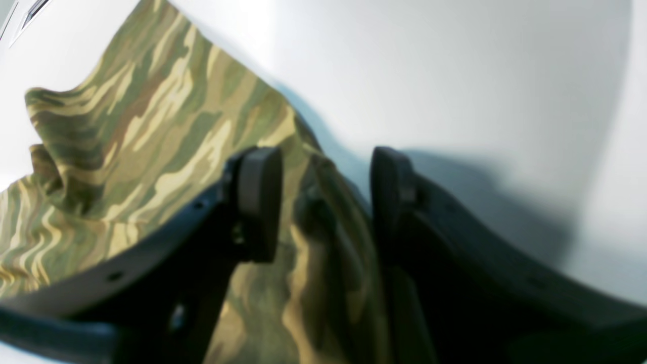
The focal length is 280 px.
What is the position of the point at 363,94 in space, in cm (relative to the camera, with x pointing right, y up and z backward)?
(1.8, 4.0, -12.5)

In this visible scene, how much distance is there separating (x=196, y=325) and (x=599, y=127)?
13.5 centimetres

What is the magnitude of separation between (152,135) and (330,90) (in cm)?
11.5

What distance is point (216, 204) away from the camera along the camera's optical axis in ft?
0.261

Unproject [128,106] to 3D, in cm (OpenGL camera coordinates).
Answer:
(-13.1, 5.1, -18.4)

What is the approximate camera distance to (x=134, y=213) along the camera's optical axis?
160 millimetres

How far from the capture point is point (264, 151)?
0.305 feet

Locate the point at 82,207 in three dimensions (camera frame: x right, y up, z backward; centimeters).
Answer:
(-15.7, -1.6, -17.9)

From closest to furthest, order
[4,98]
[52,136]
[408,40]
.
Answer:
[408,40], [52,136], [4,98]

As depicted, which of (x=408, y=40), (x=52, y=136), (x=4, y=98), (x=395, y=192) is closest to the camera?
(x=395, y=192)

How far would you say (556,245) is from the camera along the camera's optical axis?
0.087 meters

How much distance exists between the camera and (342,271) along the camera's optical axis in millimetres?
101

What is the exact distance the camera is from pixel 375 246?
0.100m

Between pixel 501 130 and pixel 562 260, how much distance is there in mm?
47

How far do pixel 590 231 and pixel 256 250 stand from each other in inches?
4.10

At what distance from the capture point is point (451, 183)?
10.3cm

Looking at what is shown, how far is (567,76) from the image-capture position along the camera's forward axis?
0.312 ft

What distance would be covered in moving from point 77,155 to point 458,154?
0.761ft

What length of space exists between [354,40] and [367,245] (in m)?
0.097

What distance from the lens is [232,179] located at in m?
0.083

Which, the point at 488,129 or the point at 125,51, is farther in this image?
the point at 125,51

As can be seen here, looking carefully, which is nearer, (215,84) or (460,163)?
(460,163)
